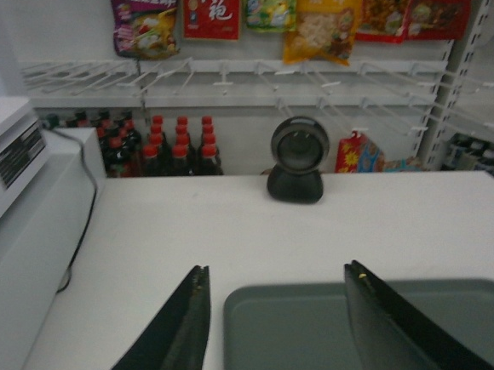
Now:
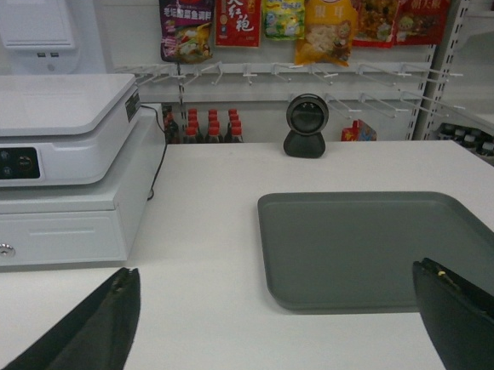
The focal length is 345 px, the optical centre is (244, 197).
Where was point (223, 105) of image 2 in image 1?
[196, 110]
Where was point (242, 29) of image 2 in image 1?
[216, 17]
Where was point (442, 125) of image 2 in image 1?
[455, 135]
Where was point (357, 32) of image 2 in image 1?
[361, 23]
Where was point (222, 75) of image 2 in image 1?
[193, 74]
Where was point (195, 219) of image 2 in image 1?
[124, 336]
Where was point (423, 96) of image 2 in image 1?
[435, 102]
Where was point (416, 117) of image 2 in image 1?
[424, 126]
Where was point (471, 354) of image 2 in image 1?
on the gripper
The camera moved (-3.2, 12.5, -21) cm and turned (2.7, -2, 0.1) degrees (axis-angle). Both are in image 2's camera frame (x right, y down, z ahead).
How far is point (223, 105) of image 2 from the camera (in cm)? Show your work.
In image 1: (196, 110)
Lens distortion: small
Corrected for the turn = (196, 110) rotated by (-2.7, 2, -0.1) degrees = (209, 128)
Disparity in y = 128 - 105 = 23 px
Pixels from centre = 128 - 197 = -69 px
Depth = (focal length × move down - pixels from centre × move ahead) / disparity = (345 × 12.5 - (-69) × (-21)) / 23 = (4312.5 - 1449) / 23 = 2863.5 / 23 = 124.5 cm
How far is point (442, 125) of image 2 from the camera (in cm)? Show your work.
In image 1: (455, 135)
Lens distortion: small
Corrected for the turn = (455, 135) rotated by (-2.7, 2, -0.1) degrees = (470, 150)
Disparity in x = 470 - 442 = 28 px
Pixels from centre = 470 - 244 = 226 px
Depth = (focal length × move right - pixels from centre × move ahead) / disparity = (345 × (-3.2) - 226 × (-21)) / 28 = (-1104 - (-4746)) / 28 = 3642 / 28 = 130.1 cm
